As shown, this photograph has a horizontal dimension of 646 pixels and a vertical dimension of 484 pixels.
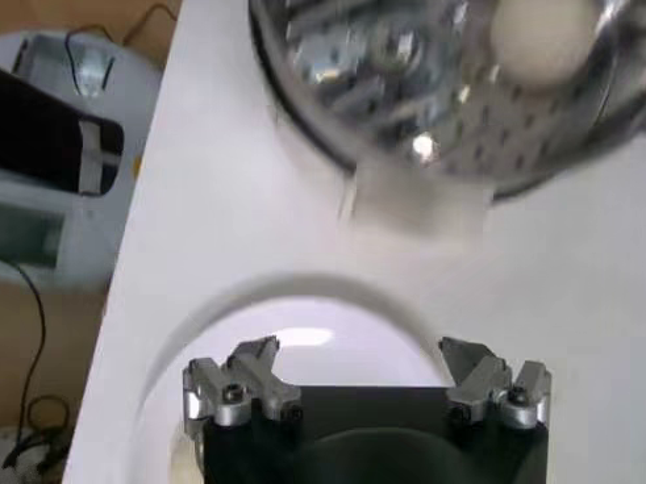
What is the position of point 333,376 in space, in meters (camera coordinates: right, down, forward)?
(0.011, 0.134, 0.428)

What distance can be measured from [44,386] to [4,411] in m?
0.115

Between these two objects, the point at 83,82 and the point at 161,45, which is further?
the point at 161,45

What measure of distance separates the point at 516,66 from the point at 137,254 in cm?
38.1

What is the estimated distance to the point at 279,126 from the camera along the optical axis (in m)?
0.463

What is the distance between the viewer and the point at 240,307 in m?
0.439

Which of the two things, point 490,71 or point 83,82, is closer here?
point 490,71

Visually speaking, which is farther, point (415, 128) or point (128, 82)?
point (128, 82)

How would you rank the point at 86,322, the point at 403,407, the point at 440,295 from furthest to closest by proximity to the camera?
1. the point at 86,322
2. the point at 440,295
3. the point at 403,407

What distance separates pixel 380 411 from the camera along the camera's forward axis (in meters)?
0.150

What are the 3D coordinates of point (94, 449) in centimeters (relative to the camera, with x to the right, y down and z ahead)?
(-21.8, 19.8, 41.6)

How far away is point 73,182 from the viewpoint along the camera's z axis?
2.991 feet

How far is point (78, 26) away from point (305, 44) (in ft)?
3.929

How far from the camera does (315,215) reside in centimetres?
45.4

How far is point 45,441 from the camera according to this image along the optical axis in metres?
0.946

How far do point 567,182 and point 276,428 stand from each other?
45.9 centimetres

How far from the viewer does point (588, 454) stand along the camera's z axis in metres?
0.439

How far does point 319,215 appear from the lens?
454mm

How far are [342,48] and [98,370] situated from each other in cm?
37.2

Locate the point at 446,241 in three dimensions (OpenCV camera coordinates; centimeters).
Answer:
(13.3, -0.1, 45.7)

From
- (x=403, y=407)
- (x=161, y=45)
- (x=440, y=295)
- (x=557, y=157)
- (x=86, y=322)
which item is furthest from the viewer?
(x=161, y=45)

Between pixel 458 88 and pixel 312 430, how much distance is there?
279 millimetres

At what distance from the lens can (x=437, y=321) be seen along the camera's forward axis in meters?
0.447
